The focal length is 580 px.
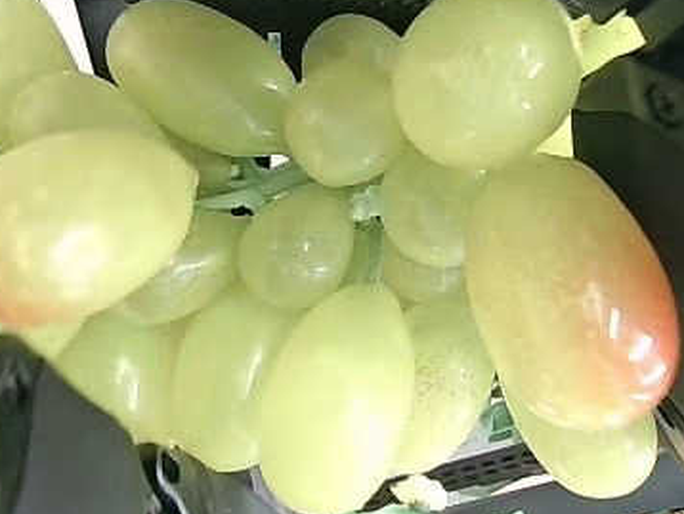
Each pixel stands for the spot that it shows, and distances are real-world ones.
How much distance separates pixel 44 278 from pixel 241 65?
5.2 cm

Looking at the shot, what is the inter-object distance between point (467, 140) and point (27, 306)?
0.194 feet

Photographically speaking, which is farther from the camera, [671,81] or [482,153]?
[482,153]

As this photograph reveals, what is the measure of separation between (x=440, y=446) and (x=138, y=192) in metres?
0.068

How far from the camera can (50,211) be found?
0.068 m

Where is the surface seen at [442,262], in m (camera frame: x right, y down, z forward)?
(0.018, 0.001, 0.103)

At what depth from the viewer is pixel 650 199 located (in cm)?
6.2

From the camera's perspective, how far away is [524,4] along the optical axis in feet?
0.228

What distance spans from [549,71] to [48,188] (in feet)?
0.204

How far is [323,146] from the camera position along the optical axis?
0.327 ft

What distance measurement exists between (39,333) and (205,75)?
0.050m

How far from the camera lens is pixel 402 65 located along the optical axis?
80 mm

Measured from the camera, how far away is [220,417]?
10.6cm

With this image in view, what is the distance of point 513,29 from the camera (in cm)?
6.9

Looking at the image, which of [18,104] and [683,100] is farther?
[18,104]

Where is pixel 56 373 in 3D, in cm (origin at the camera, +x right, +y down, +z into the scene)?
(-3.5, 1.4, 7.4)

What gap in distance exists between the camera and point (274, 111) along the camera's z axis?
10.7 centimetres

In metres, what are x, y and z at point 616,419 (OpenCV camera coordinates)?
(0.032, 0.019, 0.069)

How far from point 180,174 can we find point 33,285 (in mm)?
24

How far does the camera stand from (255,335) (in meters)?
0.104

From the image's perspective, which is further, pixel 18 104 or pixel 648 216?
pixel 18 104
